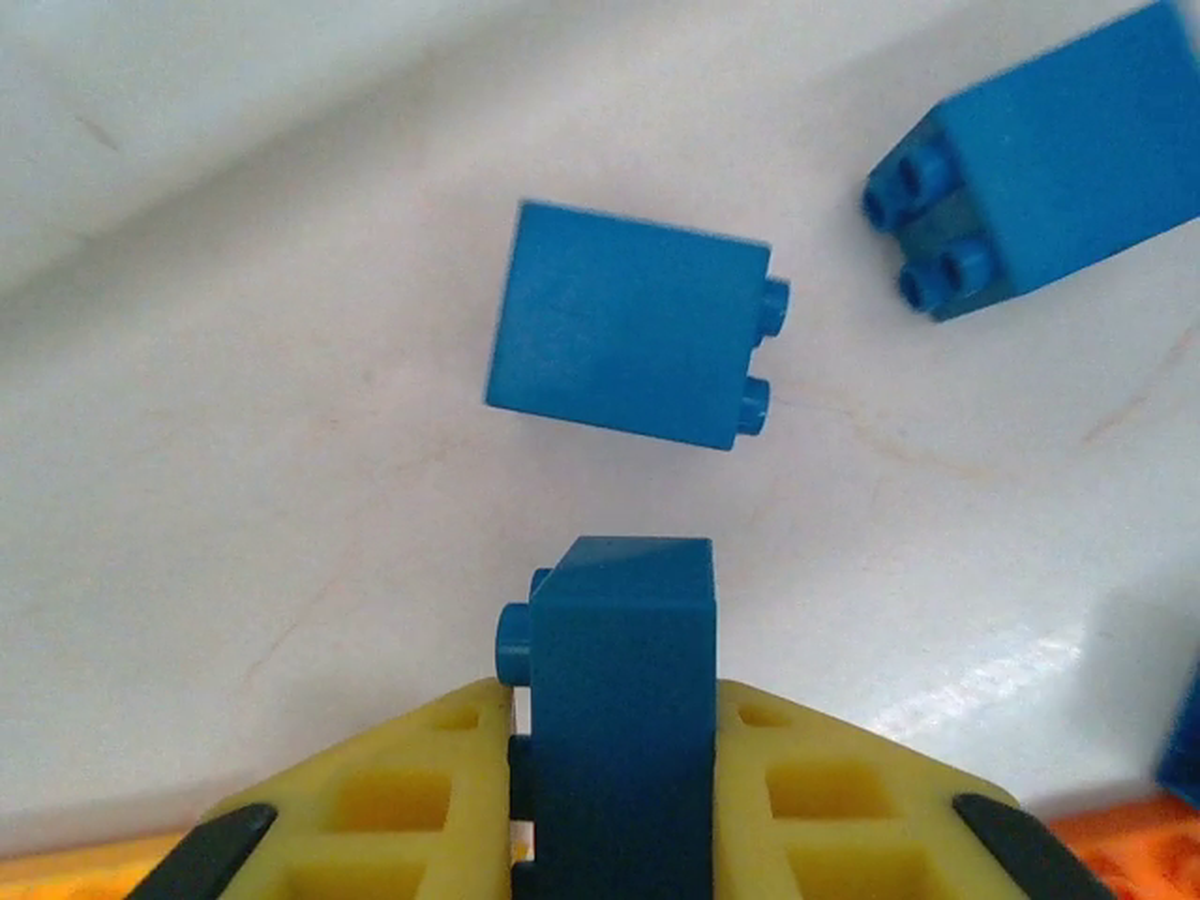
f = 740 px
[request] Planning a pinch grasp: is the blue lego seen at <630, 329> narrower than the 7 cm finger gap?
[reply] Yep.
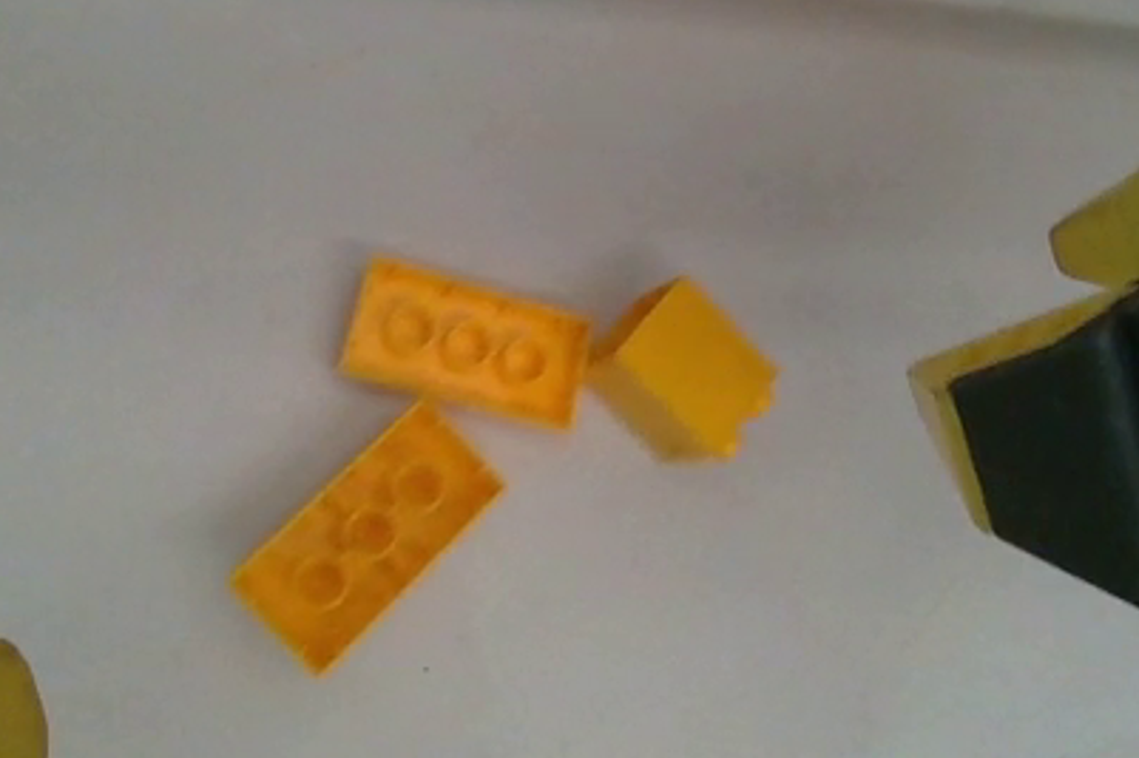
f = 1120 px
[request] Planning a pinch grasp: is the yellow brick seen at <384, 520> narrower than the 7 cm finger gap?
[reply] Yep.
